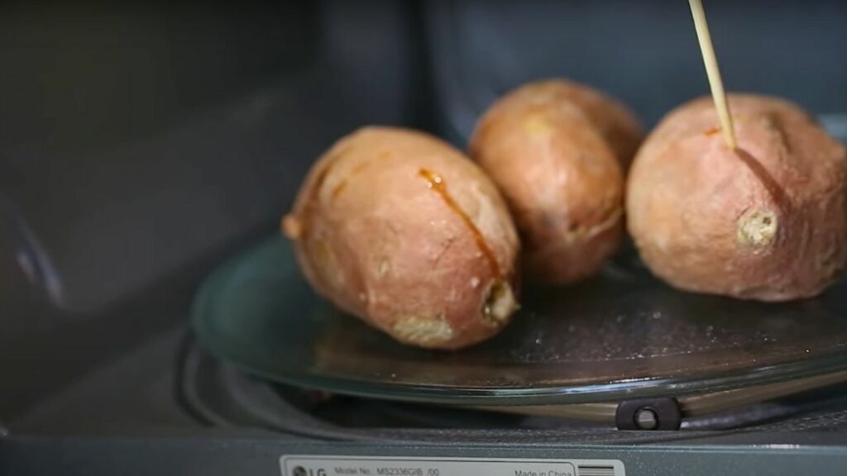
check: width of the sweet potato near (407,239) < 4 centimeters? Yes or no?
no

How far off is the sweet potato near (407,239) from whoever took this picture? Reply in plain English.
The sweet potato near (407,239) has a depth from the camera of 52.9 centimeters.

